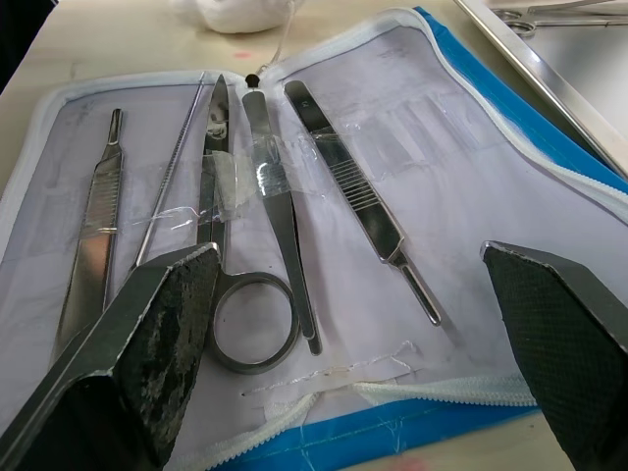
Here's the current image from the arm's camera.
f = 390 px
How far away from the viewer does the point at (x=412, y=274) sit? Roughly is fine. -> ~4 in.
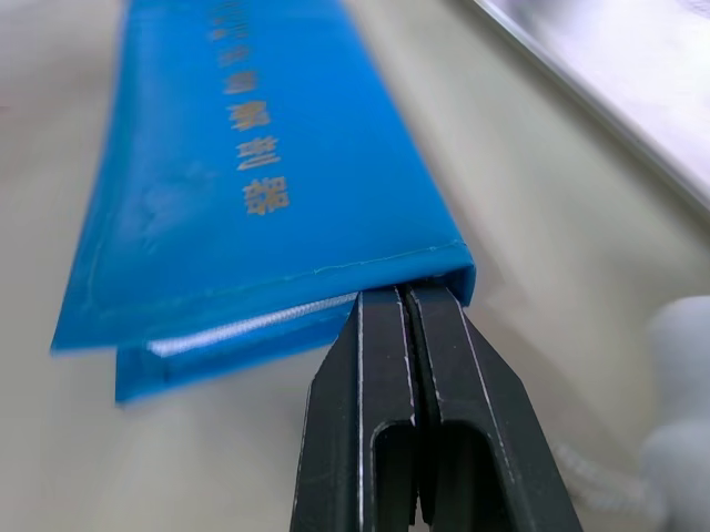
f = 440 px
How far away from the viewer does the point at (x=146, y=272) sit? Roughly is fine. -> ~4 in.
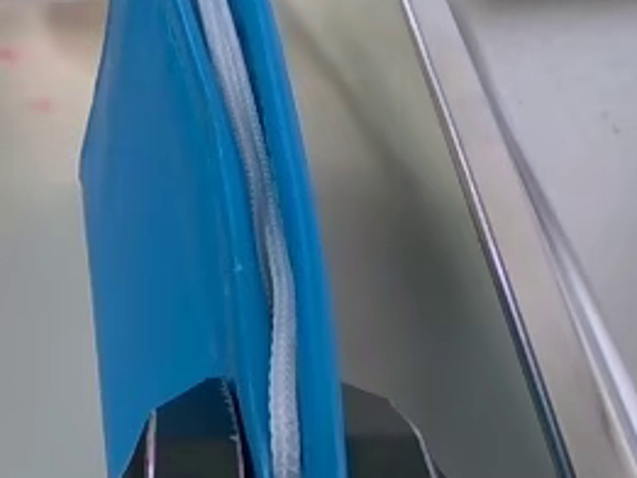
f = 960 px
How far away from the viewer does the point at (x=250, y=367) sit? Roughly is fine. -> ~3 in.
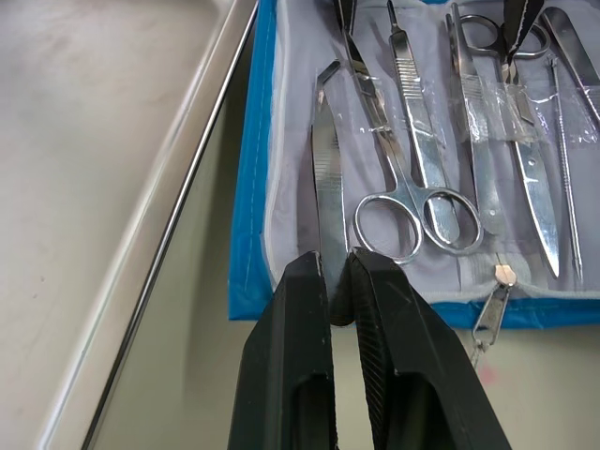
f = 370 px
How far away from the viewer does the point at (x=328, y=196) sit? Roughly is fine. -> ~4 in.
